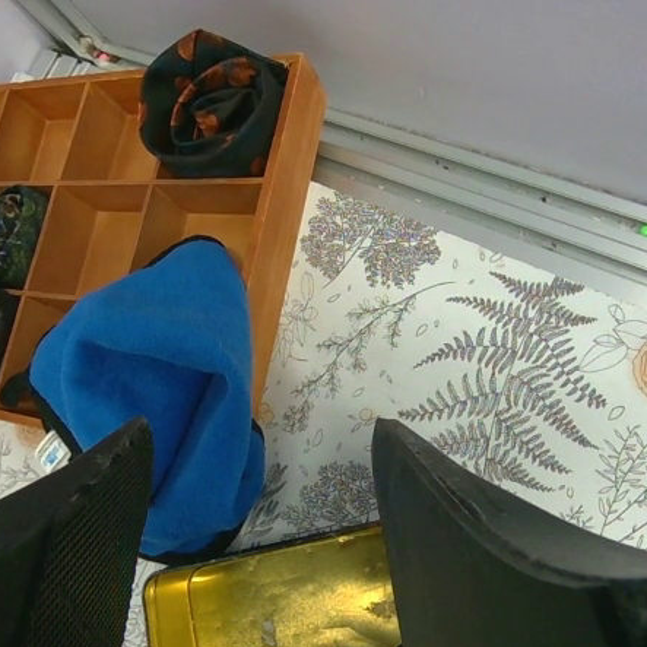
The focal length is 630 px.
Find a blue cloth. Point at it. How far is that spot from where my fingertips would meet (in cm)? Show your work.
Where the fingertips would meet: pixel (263, 435), depth ≈ 14.9 cm
Blue cloth: pixel (146, 351), depth ≈ 30.4 cm
Ahead = object depth − fingertip depth = 30.4 − 14.9 = 15.5 cm
Right of the fingertips ≈ -5.7 cm
Down from the fingertips ≈ -2.1 cm
Distance = √(ahead² + right² + down²) = √(15.5² + (-5.7)² + (-2.1)²) = 16.6 cm
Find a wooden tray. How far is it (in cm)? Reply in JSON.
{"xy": [40, 135], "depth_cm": 53.0}
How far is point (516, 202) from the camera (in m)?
0.40
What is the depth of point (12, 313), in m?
0.43
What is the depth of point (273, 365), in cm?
40.1
